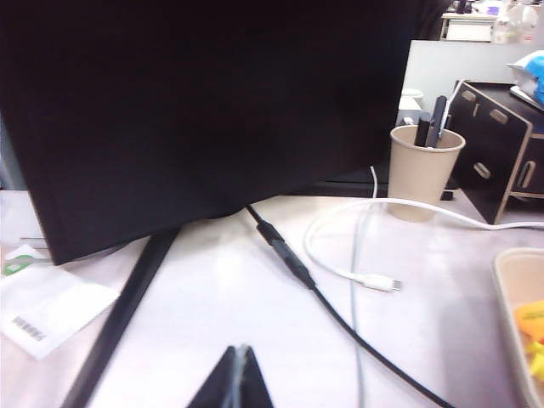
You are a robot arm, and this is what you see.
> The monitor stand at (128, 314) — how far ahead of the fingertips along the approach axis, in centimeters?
approx. 16.2 centimeters
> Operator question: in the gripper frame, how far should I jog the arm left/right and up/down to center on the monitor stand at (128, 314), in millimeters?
112 millimeters left; 147 millimeters down
